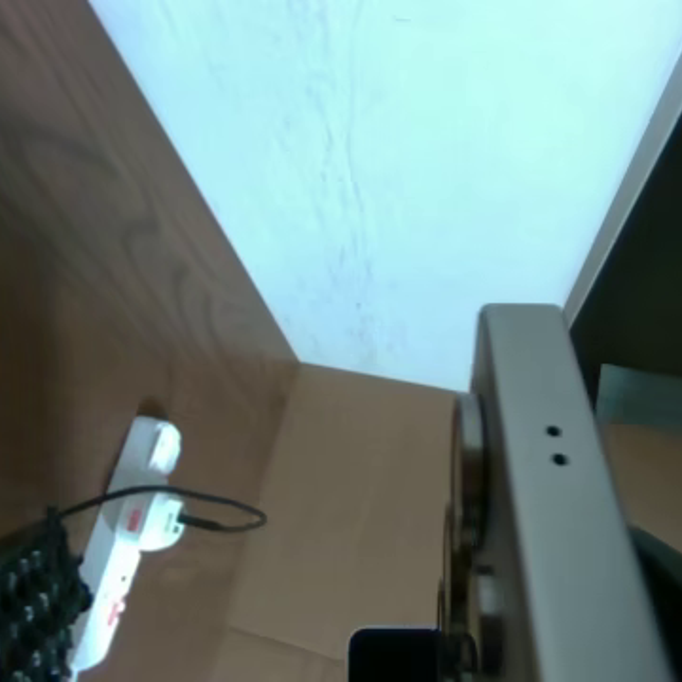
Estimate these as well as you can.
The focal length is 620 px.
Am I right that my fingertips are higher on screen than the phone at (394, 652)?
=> yes
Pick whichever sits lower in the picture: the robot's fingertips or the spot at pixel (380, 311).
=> the robot's fingertips
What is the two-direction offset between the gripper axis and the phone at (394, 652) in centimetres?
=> 1.4 centimetres to the right; 10.8 centimetres down
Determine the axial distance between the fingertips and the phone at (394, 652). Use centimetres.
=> about 6.5 centimetres
